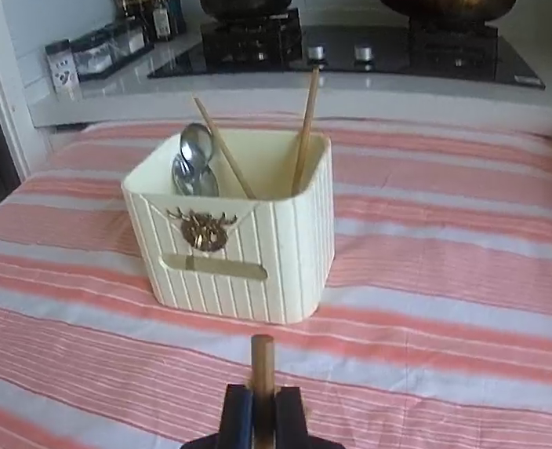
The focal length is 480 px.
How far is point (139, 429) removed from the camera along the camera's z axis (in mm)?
330

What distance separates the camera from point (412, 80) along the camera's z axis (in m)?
0.773

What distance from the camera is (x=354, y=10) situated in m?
1.196

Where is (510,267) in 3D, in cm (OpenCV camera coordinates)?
(23.6, 3.9, 44.1)

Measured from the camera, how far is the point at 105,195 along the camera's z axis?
63.4 cm

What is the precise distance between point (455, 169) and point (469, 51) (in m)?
0.389

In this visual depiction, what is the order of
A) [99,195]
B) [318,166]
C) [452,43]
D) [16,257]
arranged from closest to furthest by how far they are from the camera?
[318,166] < [16,257] < [99,195] < [452,43]

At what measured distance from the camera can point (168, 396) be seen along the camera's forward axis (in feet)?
1.164

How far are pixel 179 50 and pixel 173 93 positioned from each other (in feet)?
1.171

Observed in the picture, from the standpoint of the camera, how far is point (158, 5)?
119.0 centimetres

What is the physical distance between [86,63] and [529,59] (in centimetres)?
96.1

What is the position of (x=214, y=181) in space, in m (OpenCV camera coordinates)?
(-0.062, -0.043, 0.483)

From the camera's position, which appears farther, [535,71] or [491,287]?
[535,71]

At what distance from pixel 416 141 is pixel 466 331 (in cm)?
37.6

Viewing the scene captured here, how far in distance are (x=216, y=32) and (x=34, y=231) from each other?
0.625 metres

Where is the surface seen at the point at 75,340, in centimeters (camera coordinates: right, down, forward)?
(-18.8, 10.6, 41.5)

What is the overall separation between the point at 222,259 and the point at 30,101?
2.498 feet

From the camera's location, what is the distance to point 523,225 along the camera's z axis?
0.495m

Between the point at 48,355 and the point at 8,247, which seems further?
the point at 8,247

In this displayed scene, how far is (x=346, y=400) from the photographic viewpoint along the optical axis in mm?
341

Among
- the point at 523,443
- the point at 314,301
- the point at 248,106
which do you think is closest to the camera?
the point at 523,443

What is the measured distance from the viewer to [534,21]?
3.493ft

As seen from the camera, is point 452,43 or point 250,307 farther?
point 452,43
